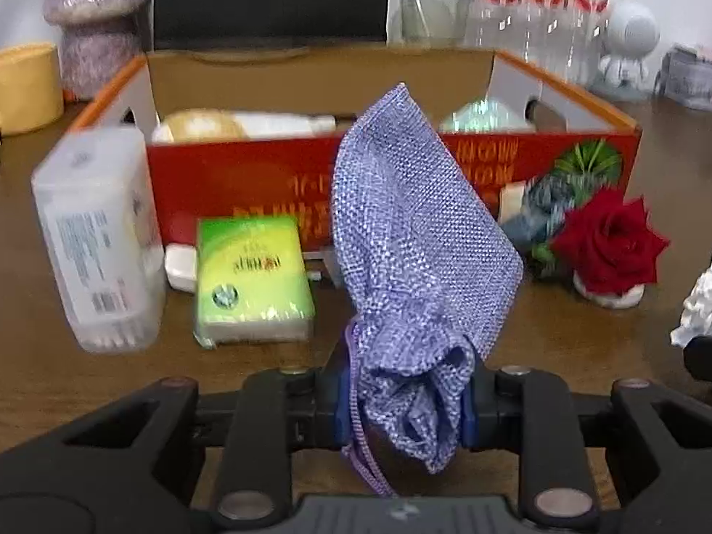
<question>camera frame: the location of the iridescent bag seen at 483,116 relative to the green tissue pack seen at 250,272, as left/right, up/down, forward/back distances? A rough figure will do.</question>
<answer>Right: 12 cm / up: 9 cm / forward: 13 cm</answer>
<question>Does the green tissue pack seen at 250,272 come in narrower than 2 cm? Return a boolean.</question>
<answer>False</answer>
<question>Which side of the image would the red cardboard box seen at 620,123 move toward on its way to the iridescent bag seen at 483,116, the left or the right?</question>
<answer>Left</answer>
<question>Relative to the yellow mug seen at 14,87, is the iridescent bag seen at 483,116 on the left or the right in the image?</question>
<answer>Right</answer>
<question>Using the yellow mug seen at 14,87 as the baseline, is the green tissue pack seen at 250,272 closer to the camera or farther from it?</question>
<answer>Closer</answer>
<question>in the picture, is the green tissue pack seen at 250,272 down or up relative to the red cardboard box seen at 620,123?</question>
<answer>Down</answer>
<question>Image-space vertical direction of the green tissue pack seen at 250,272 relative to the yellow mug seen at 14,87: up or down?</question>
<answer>Down</answer>
